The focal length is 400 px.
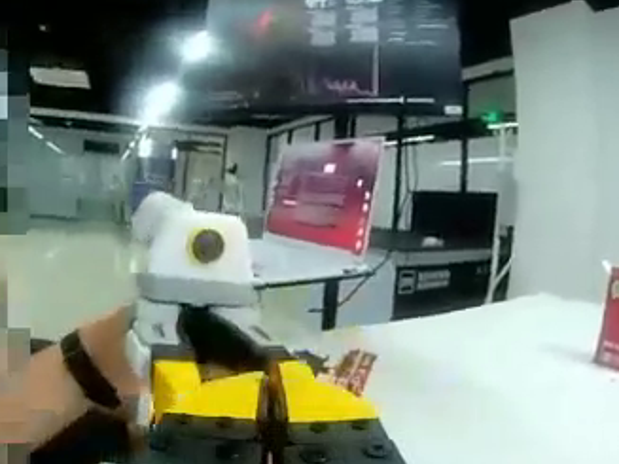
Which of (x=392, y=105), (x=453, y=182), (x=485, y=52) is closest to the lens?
(x=392, y=105)

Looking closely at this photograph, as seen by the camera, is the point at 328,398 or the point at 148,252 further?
the point at 148,252

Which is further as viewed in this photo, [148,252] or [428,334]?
[428,334]

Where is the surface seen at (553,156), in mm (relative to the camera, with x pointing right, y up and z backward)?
(1735, 477, -2417)

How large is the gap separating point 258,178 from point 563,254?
3903 millimetres

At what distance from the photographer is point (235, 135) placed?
515.4 cm

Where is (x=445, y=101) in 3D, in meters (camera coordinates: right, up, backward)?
(0.253, 0.231, -0.676)

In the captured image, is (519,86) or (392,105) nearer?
(392,105)

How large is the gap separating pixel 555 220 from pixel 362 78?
2.337 meters

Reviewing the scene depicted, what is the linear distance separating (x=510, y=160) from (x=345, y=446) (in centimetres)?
298.1

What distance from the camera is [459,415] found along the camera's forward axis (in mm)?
429

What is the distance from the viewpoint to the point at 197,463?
0.065 m

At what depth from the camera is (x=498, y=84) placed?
350.1 centimetres

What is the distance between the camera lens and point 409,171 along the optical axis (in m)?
4.608

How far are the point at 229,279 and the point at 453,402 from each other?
0.365m

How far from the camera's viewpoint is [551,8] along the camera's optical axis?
7.505ft

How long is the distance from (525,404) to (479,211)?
2863mm

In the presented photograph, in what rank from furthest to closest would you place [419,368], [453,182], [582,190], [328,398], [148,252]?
[453,182] > [582,190] > [419,368] > [148,252] > [328,398]

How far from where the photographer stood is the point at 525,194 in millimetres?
2619

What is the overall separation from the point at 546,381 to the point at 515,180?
100.17 inches

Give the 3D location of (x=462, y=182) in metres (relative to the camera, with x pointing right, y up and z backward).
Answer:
(1.566, 0.466, -3.855)

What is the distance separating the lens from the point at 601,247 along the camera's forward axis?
2194 millimetres

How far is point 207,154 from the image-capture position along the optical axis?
4.973 metres
